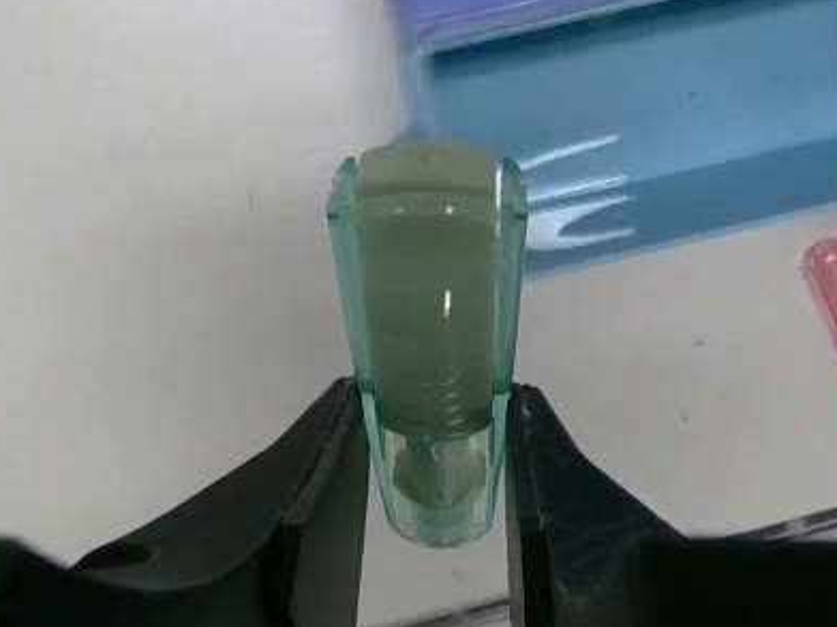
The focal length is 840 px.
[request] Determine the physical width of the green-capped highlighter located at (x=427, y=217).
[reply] 2.5 centimeters
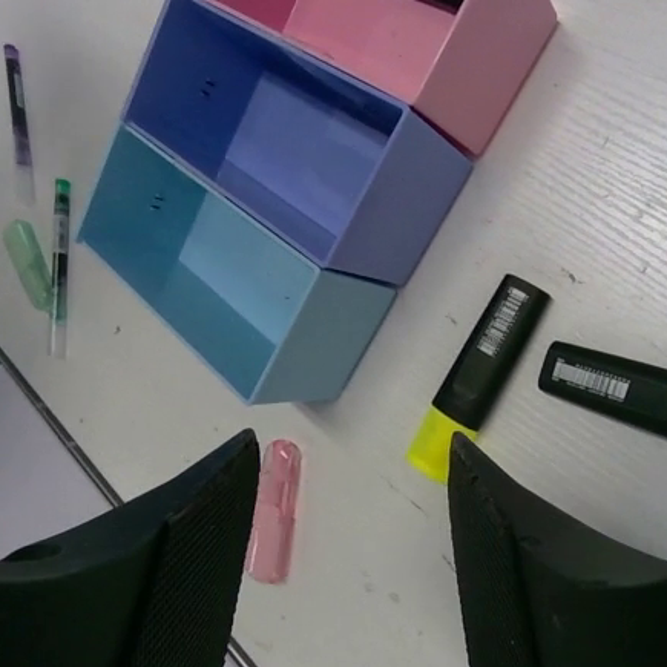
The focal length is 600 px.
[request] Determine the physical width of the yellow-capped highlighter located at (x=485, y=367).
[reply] 2.5 centimeters
